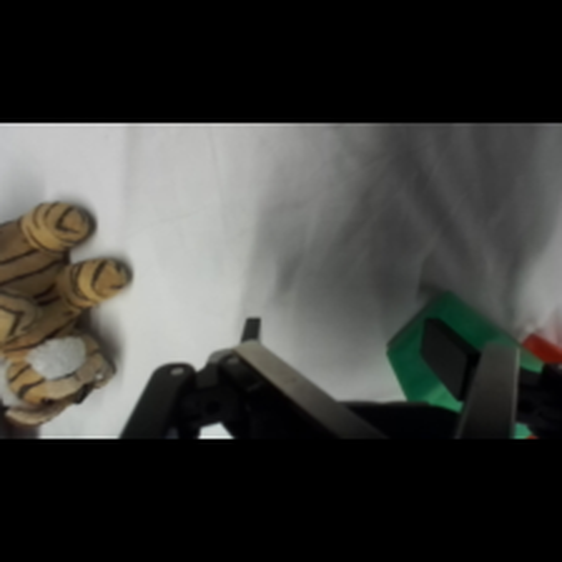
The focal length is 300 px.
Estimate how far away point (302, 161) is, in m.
0.184
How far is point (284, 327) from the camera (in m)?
0.212
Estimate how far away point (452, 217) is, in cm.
17.9
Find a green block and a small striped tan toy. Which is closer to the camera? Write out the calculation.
Green block: pixel (417, 380), depth ≈ 15.9 cm
Small striped tan toy: pixel (48, 365), depth ≈ 19.2 cm
Depths: 15.9 < 19.2
Answer: green block
